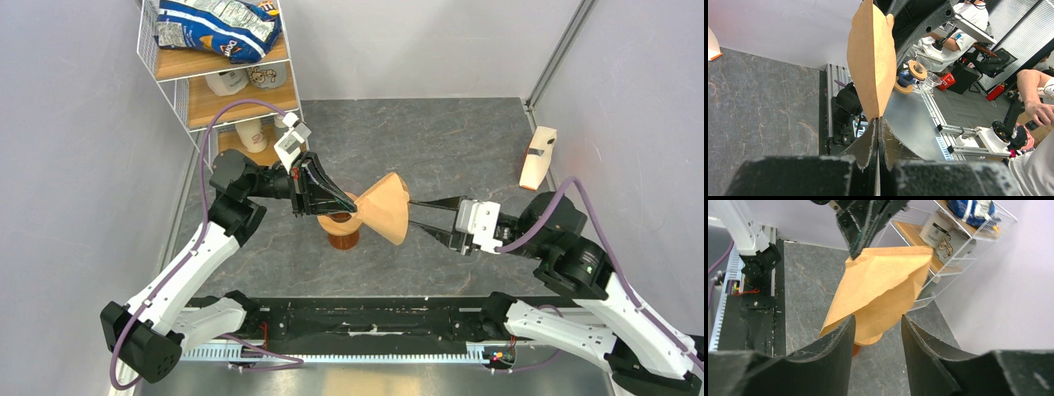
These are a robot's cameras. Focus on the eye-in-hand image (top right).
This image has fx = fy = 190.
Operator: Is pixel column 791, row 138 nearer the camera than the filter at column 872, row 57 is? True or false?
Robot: False
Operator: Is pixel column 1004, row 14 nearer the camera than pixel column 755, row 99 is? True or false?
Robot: False
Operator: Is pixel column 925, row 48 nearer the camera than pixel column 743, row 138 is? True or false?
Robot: False
